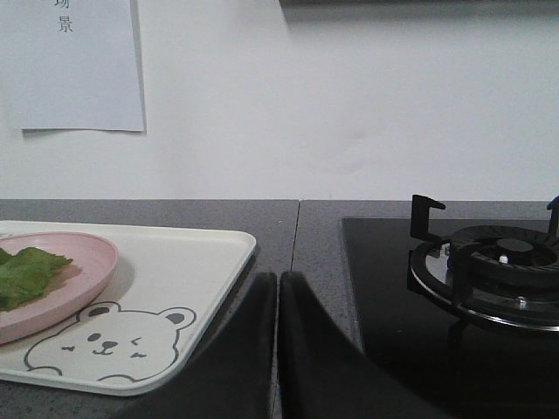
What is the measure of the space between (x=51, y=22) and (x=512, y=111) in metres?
0.691

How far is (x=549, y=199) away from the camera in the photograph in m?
0.682

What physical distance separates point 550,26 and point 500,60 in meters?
0.077

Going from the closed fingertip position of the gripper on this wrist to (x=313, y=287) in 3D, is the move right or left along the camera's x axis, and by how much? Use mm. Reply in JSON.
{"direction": "right", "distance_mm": 35}

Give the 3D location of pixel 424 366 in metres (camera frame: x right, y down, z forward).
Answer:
(0.102, 0.119, 0.302)

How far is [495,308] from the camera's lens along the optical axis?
0.351m

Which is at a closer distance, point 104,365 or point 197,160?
point 104,365

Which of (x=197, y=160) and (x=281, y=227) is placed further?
(x=197, y=160)

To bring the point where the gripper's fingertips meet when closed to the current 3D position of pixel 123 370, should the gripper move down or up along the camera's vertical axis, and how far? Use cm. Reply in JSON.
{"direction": "down", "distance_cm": 9.6}

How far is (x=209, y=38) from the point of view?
64.5 centimetres

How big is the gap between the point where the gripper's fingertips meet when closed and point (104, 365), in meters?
0.251

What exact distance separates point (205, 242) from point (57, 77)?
0.368m

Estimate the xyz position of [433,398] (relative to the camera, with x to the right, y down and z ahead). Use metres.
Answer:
(0.097, 0.128, 0.273)

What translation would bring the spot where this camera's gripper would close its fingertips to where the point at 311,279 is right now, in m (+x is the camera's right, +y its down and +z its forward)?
(0.034, 0.058, 0.320)

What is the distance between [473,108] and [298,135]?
263mm

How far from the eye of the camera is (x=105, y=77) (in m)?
0.665

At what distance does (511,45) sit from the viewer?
2.038 ft

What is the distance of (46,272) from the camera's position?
40.6 cm

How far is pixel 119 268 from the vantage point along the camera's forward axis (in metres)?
0.468

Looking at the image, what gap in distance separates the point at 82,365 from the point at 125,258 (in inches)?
7.24

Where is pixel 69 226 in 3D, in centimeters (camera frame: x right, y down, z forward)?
(-26.9, 4.3, 56.8)

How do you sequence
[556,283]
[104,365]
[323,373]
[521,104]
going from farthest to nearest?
[521,104] > [556,283] > [104,365] > [323,373]

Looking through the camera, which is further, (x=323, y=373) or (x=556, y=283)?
(x=556, y=283)

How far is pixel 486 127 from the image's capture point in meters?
0.656

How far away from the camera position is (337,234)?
55.9cm

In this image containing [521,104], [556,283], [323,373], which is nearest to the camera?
[323,373]

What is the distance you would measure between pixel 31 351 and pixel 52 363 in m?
0.027
